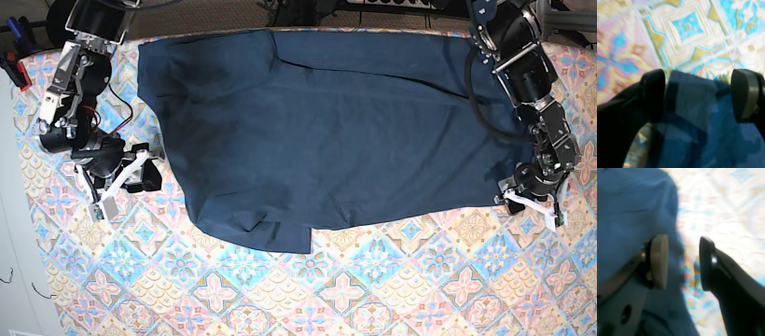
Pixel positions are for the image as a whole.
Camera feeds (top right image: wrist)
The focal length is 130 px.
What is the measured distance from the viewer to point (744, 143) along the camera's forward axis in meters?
0.11

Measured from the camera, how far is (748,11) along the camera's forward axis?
141 millimetres

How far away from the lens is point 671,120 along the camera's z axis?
0.12 meters

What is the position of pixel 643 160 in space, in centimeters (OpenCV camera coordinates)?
(-3.6, 7.5, 13.1)

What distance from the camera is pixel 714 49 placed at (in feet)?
0.45

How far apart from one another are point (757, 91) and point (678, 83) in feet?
0.24

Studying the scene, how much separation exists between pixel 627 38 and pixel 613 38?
1.5cm

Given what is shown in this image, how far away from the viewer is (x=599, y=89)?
0.14 meters

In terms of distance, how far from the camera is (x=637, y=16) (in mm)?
152

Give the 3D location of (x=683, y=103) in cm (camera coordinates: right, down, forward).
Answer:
(0.3, 1.8, 12.0)

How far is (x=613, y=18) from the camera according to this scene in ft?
0.51

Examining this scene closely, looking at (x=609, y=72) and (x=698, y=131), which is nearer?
(x=698, y=131)

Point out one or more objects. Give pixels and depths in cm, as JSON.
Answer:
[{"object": "t-shirt", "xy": [695, 126], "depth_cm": 11.6}]

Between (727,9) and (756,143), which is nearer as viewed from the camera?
(756,143)

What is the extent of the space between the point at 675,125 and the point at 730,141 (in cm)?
5.3

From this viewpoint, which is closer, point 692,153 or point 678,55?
point 692,153

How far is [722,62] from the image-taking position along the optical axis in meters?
0.14

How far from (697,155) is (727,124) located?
0.04 m
